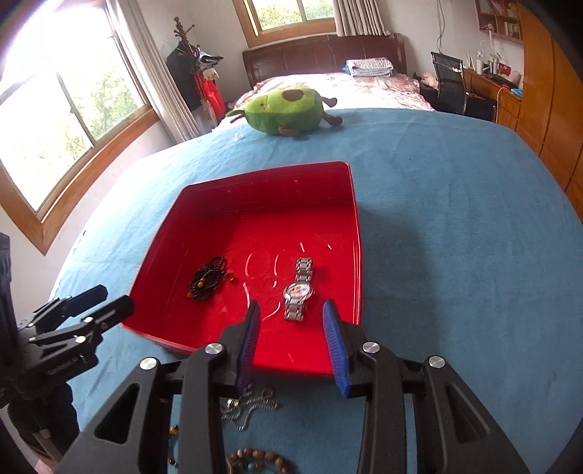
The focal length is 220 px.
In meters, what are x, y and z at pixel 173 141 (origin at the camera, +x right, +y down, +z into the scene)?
(-1.091, -1.007, 1.713)

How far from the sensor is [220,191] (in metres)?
0.318

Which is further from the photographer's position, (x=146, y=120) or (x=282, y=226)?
(x=146, y=120)

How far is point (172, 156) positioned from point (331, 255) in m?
0.648

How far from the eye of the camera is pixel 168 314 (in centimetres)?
26.3

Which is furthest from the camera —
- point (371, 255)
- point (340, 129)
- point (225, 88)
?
point (225, 88)

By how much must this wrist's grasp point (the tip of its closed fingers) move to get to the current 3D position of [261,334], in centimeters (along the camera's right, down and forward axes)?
(-3.2, 5.4, 9.5)

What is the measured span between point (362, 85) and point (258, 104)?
1.776 m

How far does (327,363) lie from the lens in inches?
7.55

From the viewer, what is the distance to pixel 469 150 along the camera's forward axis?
0.319 metres

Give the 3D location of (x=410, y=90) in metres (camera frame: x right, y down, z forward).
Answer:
(1.077, -1.430, 1.431)

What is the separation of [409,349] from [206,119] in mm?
2565

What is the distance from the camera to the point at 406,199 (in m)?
0.283

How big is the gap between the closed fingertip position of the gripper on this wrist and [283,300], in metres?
0.116

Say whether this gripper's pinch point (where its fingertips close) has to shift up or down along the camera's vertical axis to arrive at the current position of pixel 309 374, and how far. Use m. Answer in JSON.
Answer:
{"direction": "down", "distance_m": 0.057}

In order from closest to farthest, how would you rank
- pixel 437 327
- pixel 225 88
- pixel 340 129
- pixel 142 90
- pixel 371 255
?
pixel 437 327 → pixel 371 255 → pixel 340 129 → pixel 142 90 → pixel 225 88

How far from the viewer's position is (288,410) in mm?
172

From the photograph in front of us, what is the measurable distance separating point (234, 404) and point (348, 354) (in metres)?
0.181

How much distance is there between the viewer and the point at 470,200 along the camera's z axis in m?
0.253

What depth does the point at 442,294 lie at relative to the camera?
0.198 metres

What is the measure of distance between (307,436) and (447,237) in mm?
273

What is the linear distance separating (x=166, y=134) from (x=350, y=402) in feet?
7.376

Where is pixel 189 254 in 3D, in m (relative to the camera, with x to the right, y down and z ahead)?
(-0.155, 0.008, 0.320)

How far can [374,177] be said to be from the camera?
32.2 cm

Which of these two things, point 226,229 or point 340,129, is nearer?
point 226,229

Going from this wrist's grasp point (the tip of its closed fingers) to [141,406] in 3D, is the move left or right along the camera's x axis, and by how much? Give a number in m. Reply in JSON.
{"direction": "left", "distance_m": 0.044}

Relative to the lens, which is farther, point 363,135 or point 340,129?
point 340,129
